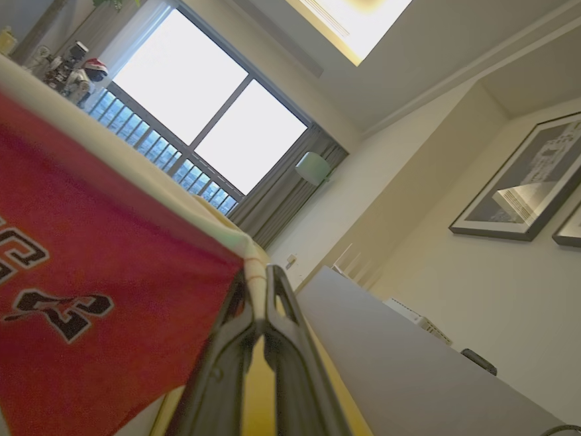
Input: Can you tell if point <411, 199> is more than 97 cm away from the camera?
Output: yes
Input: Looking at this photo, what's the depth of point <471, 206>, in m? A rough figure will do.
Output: 1.55 m
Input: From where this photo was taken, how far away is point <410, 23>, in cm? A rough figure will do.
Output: 224 cm
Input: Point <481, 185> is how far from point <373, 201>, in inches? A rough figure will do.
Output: 20 in
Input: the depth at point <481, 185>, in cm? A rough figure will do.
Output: 167 cm
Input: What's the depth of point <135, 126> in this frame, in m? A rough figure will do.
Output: 3.70 m
